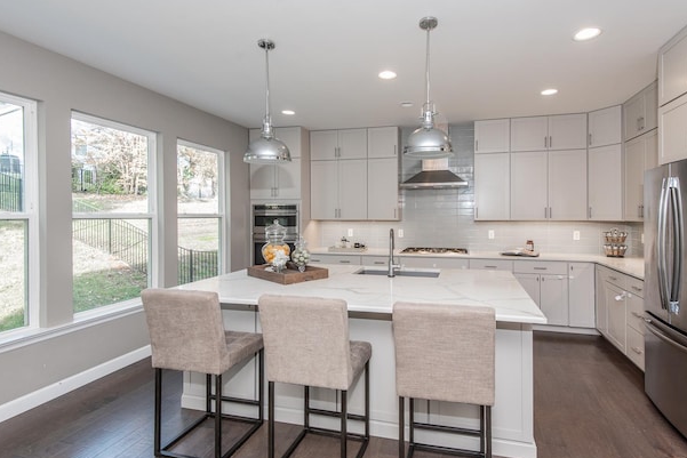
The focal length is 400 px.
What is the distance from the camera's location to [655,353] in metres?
2.71

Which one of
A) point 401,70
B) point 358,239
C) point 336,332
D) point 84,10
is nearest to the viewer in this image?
point 336,332

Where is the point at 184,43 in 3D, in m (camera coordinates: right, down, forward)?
(-1.13, -1.31, 2.81)

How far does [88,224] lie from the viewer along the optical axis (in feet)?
11.1

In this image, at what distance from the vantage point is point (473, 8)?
234cm

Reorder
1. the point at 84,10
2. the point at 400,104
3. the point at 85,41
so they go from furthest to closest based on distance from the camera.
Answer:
the point at 400,104 → the point at 85,41 → the point at 84,10

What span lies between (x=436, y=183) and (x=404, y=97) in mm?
1238

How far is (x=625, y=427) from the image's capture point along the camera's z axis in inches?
100

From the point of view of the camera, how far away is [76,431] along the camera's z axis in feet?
8.24

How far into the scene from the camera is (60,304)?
306cm

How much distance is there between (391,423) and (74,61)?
3.55 m

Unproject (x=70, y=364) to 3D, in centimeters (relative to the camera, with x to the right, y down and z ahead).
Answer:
(-213, 106, 311)

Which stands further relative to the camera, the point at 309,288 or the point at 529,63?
the point at 529,63

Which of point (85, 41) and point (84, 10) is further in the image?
point (85, 41)

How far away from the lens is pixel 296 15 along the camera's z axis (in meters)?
2.42

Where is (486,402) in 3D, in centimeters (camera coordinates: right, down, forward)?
(64, 78, 181)

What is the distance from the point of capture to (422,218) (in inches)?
217

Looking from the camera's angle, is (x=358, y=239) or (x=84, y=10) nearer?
(x=84, y=10)

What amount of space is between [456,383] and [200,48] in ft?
9.05

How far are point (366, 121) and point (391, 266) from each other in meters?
2.53

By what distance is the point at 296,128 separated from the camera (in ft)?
17.5

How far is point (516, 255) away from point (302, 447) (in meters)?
3.48

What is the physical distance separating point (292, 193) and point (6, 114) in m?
3.10
